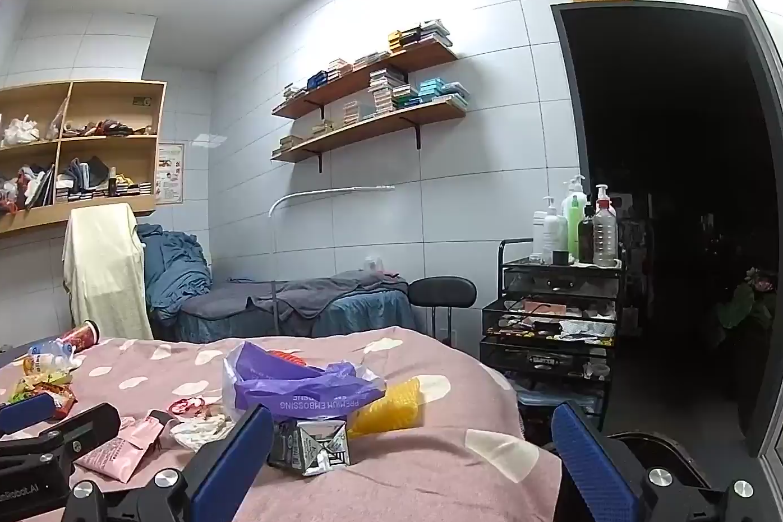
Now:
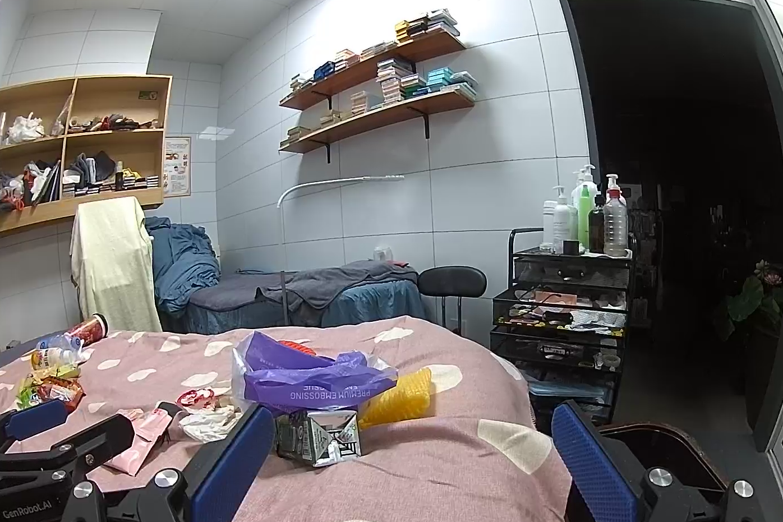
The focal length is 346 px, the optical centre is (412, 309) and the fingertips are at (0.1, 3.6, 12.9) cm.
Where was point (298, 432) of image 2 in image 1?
[288, 441]
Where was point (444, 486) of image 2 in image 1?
[432, 495]
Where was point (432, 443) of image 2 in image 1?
[420, 453]
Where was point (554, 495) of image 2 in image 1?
[542, 504]
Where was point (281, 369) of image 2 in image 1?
[271, 379]
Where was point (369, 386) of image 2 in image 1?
[357, 396]
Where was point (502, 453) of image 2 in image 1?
[489, 462]
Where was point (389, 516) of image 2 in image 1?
out of view
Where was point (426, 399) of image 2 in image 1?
[414, 409]
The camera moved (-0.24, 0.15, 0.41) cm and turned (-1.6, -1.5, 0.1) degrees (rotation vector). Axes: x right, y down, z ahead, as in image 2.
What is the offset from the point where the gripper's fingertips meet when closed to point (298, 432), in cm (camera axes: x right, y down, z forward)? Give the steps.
Same point in image 1: (288, 441)
Lens distortion: too large to triangulate
Depth ≈ 28.2 cm
Right of the camera ≈ -10.1 cm
Down from the camera ≈ 10.9 cm
Offset = (right, down, depth) − fingertips = (-10.1, 10.9, 28.2) − (0.1, 3.6, 12.9) = (-10.2, 7.3, 15.3) cm
Between the fingers? no
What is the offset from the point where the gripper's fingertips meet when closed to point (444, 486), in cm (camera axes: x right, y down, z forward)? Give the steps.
Same point in image 1: (432, 495)
Lens distortion: too large to triangulate
Depth ≈ 22.4 cm
Right of the camera ≈ 2.3 cm
Down from the camera ≈ 12.7 cm
Offset = (right, down, depth) − fingertips = (2.3, 12.7, 22.4) − (0.1, 3.6, 12.9) = (2.2, 9.1, 9.5) cm
Between the fingers? no
